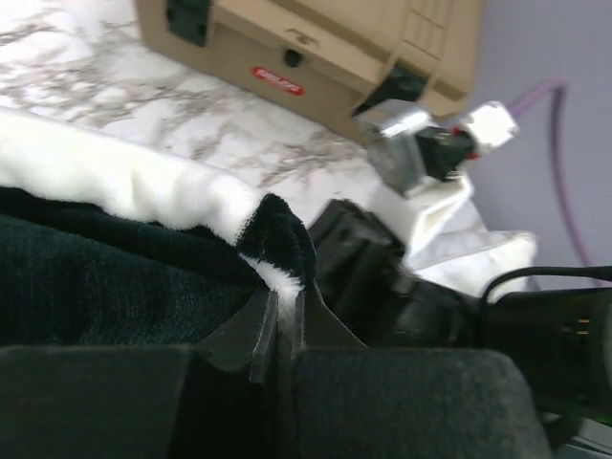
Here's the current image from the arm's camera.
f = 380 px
(1) Which is at less depth: the spot at [554, 398] or the spot at [71, 54]?
Solution: the spot at [554, 398]
(2) How much distance separates the camera from the spot at [382, 125]? I need it in cm.
Solution: 17.1 centimeters
(3) How far does the camera sit from the spot at [116, 424]? I need it in cm.
Solution: 2.9 centimeters
(4) In terms of distance to the camera, which is greater: the spot at [382, 414] or the spot at [358, 224]?
Solution: the spot at [358, 224]
(5) Range to the spot at [321, 304]? I need it in cm.
Solution: 10.7 centimeters
